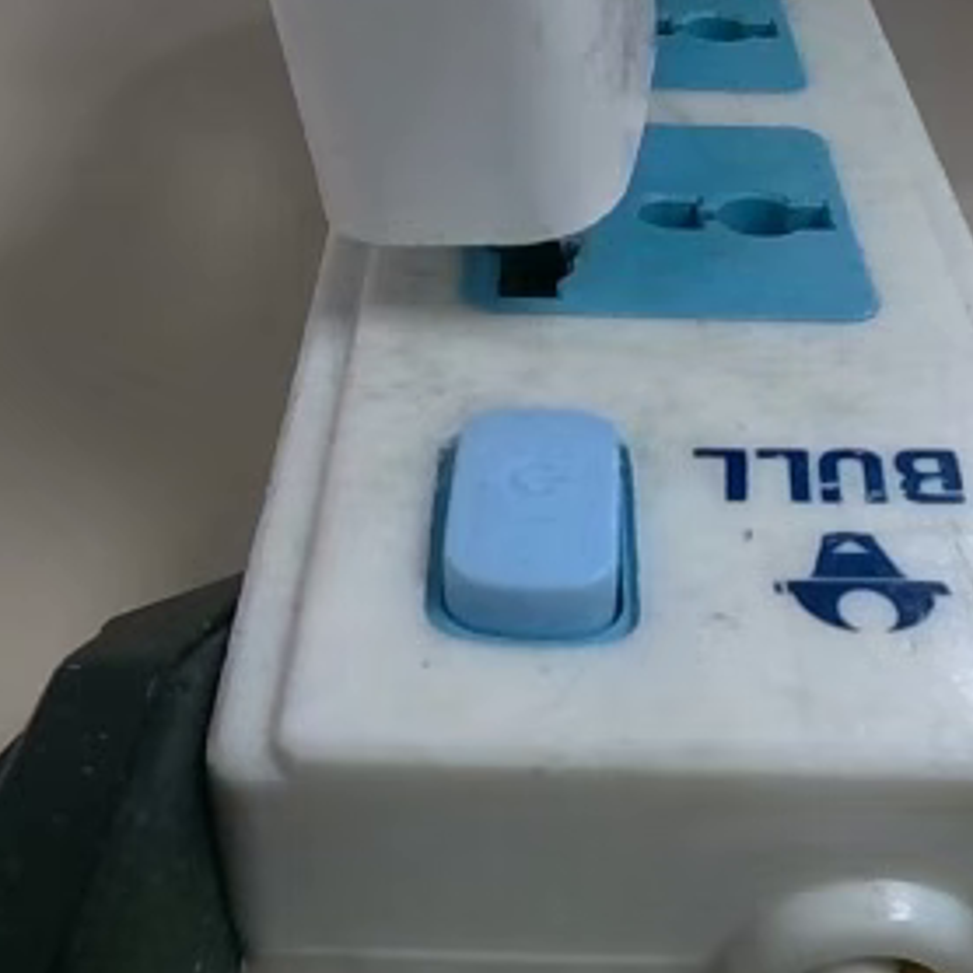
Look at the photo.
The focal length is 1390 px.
<question>Before I pick it up, is the blue switch wider than 0.95 in? (yes/no)</question>
<answer>no</answer>
<question>Estimate the real-world distance between the strip and the blue switch.</question>
<answer>Looks like 0.5 in.</answer>
<question>camera to the strip distance pls</question>
<answer>3.4 in or so.</answer>
